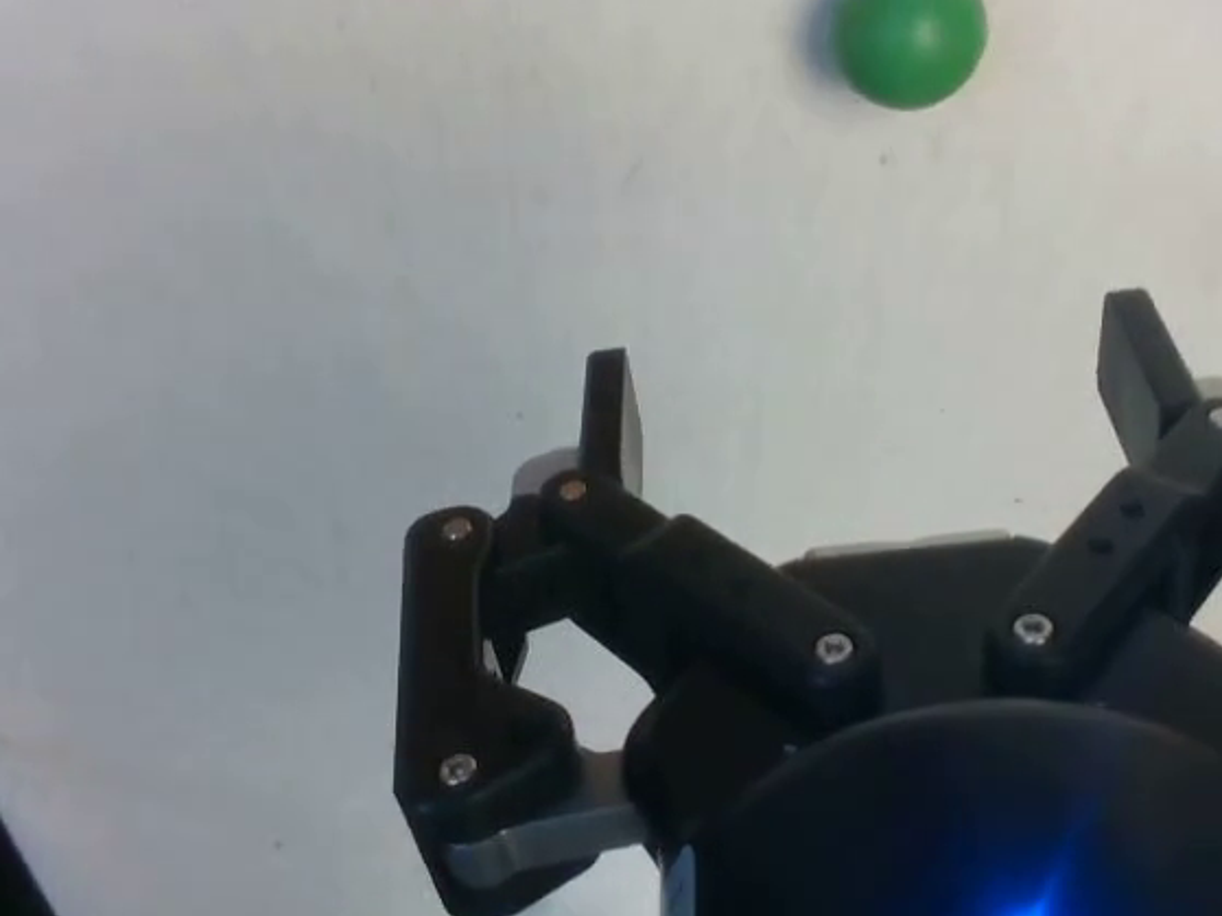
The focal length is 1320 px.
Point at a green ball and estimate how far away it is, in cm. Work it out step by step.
Position in the image: (910, 44)
Edge pixels: (836, 49), (982, 49)
Size in pixels = 982 - 836 = 146 px
Actual size ≈ 4.1 cm
Distance from the camera = focal length * actual size / size in pixels = 1320 * 4.1 / 146 = 37.1 cm
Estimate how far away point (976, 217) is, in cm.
44.7
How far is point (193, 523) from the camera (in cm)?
51.4
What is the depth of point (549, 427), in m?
0.494
